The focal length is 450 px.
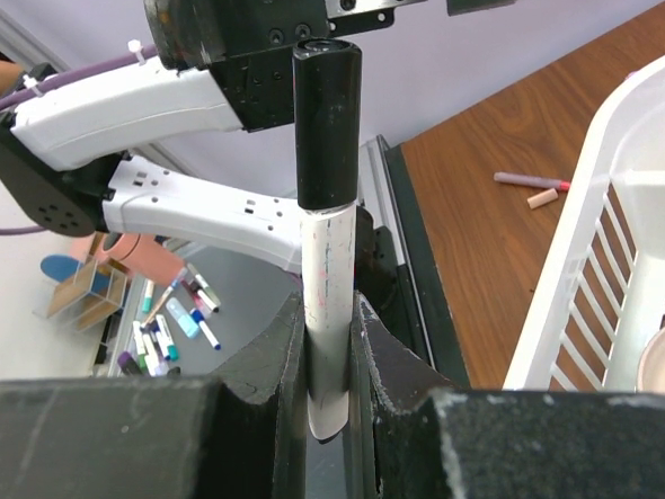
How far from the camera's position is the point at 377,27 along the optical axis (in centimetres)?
17.2

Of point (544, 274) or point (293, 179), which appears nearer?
point (544, 274)

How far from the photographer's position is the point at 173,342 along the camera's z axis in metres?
0.72

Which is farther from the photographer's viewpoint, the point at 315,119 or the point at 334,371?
the point at 334,371

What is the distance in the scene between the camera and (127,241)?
0.76m

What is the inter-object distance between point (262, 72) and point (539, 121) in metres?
0.43

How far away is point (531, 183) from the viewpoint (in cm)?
50.7

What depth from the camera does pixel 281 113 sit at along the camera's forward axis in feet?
0.93

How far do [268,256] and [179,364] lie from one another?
1.156 feet

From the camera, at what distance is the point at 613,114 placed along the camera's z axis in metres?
0.31

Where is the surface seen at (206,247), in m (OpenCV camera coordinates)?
(-0.236, -0.004, 0.833)

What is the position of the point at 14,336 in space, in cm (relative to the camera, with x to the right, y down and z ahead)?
(-148.5, 40.5, 204.5)

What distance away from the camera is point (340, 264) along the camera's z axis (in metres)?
0.10

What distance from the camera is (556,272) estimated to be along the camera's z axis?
0.896 ft

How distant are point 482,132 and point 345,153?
1.894 feet

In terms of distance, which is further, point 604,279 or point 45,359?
point 45,359

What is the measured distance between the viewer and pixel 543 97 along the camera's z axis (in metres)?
0.58

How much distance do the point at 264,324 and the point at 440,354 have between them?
266 millimetres

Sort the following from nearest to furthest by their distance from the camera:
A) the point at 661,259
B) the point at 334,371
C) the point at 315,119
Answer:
the point at 315,119 < the point at 334,371 < the point at 661,259

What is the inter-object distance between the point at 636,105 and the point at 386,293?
29.7 centimetres

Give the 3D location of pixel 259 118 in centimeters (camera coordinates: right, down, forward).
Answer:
(-4.8, -8.6, 29.2)

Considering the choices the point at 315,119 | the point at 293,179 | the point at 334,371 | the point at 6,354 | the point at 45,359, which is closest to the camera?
the point at 315,119

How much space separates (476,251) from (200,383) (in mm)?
506
